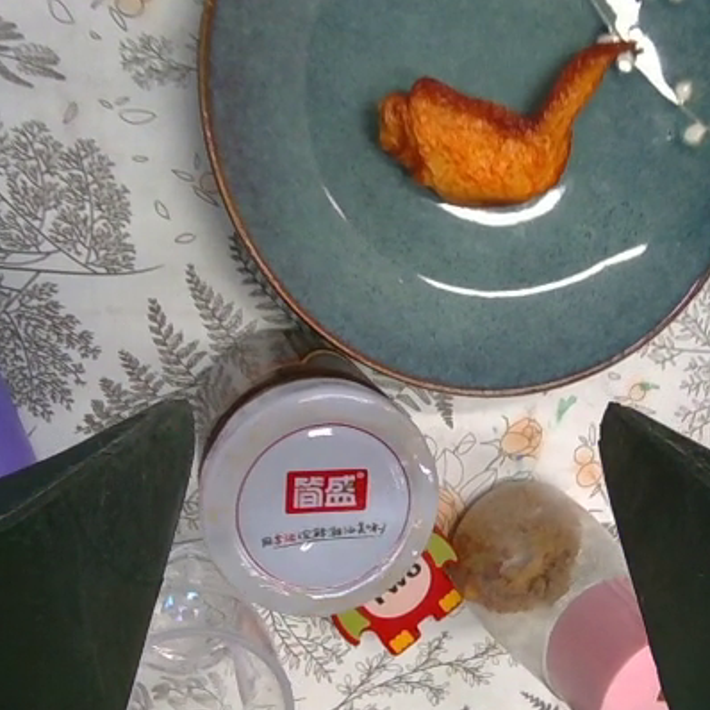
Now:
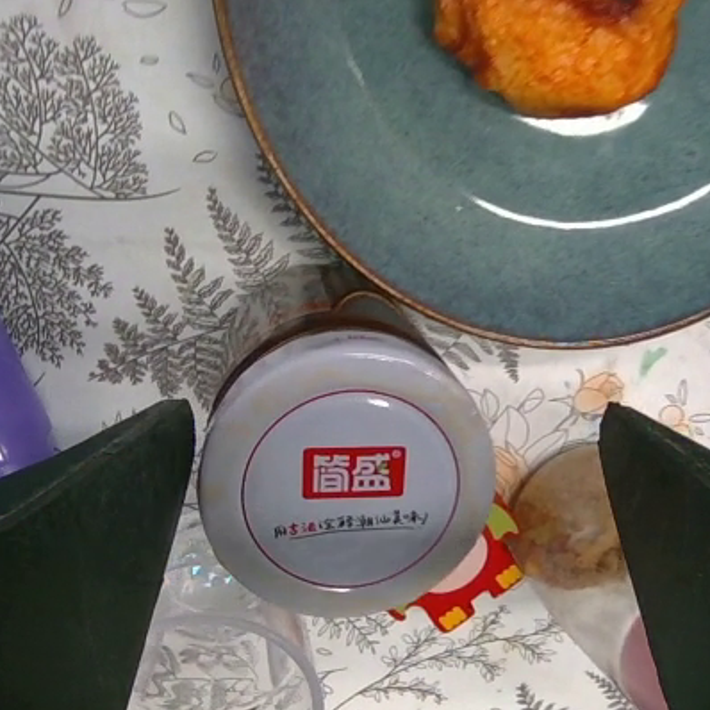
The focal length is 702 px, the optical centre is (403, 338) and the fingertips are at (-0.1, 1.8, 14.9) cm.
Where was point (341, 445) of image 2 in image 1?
[316, 469]
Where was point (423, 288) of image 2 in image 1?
[373, 347]
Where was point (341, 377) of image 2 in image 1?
[316, 413]
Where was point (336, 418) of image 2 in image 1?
[312, 446]
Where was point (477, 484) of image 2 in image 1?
[425, 500]
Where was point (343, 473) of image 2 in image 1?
[318, 492]
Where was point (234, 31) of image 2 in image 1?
[218, 139]
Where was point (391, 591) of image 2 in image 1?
[356, 594]
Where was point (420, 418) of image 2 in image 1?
[379, 446]
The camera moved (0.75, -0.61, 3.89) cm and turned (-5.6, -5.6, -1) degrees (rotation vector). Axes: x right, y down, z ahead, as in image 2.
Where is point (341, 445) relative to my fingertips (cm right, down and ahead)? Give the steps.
Match in image 1: (316, 469)
Lens distortion: small
Corrected for the turn = (316, 469) rotated by (5.6, 5.6, 1) degrees = (384, 397)
Shift in y = 397 − 445 = -48 px
Pixels from centre = 397 − 338 = 59 px
Depth = (focal length × move down − pixels from centre × move ahead) ÷ shift = (702 × (-0.61) − 59 × 3.89) ÷ (-48) = (-428.22 − 229.51) ÷ (-48) = -657.73 ÷ (-48) = 13.7 cm
Right of the camera = (x − centre x) × depth ÷ focal length = (341 − 403) × 13.7 ÷ 702 = -1.2 cm
Down from the camera = (y − centre y) × depth ÷ focal length = (445 − 338) × 13.7 ÷ 702 = 2.1 cm
From the fingertips = (right, down, depth) − fingertips = (-1.2, 2.1, 13.7) − (-0.1, 1.8, 14.9) = (-1.1, 0.3, -1.2) cm
Is that point where the fingertips would close? yes
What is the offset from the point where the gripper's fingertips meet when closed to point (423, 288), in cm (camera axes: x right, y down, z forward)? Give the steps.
Match in image 1: (373, 347)
Lens distortion: small
Corrected for the turn = (373, 347) rotated by (5.6, 5.6, 1) degrees = (442, 278)
Shift in x = 442 − 423 = 19 px
Pixels from centre = 442 − 403 = 39 px
Depth = (focal length × move right − pixels from centre × move ahead) ÷ shift = (702 × 0.75 − 39 × 3.89) ÷ 19 = (526.5 − 151.71) ÷ 19 = 374.79 ÷ 19 = 19.7 cm
Right of the camera = (x − centre x) × depth ÷ focal length = (423 − 403) × 19.7 ÷ 702 = 0.6 cm
Down from the camera = (y − centre y) × depth ÷ focal length = (288 − 338) × 19.7 ÷ 702 = -1.4 cm
From the fingertips = (right, down, depth) − fingertips = (0.6, -1.4, 19.7) − (-0.1, 1.8, 14.9) = (0.7, -3.2, 4.8) cm
Is that point where the fingertips would close? no
